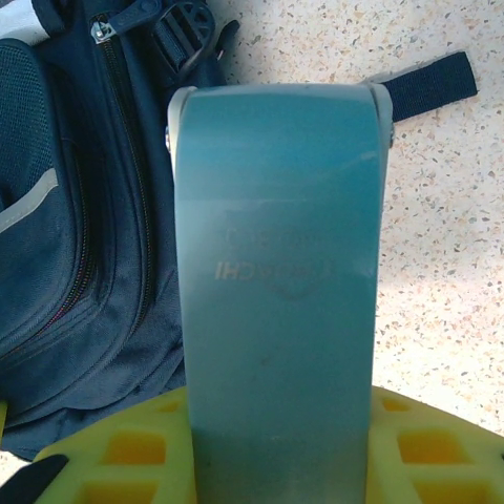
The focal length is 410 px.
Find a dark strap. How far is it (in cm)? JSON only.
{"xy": [428, 84], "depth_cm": 22.7}
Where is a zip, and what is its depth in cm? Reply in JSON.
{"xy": [146, 210], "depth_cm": 21.5}
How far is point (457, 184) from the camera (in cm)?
22.8
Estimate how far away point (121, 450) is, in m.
0.07
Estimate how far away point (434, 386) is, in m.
0.24
